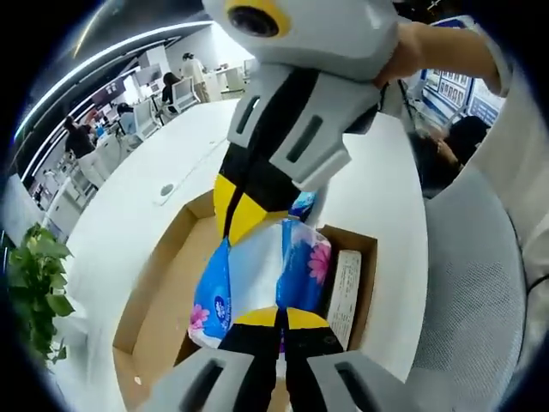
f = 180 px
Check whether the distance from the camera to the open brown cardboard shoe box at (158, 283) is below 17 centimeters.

no

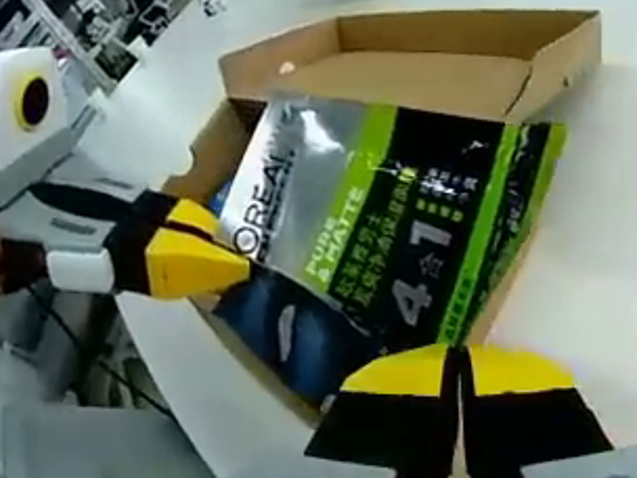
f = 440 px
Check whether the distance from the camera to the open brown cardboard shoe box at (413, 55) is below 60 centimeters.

yes

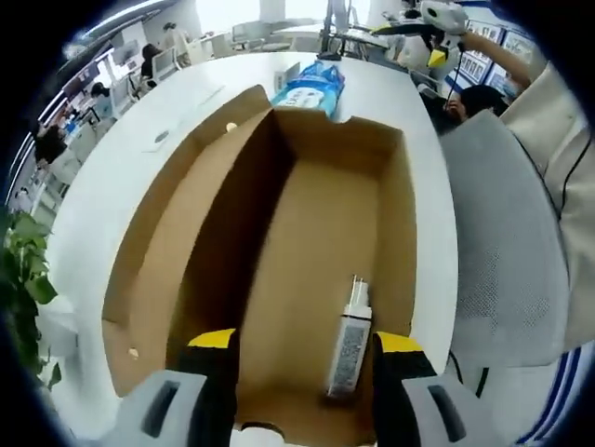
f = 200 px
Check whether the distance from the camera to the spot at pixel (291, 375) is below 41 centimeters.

yes

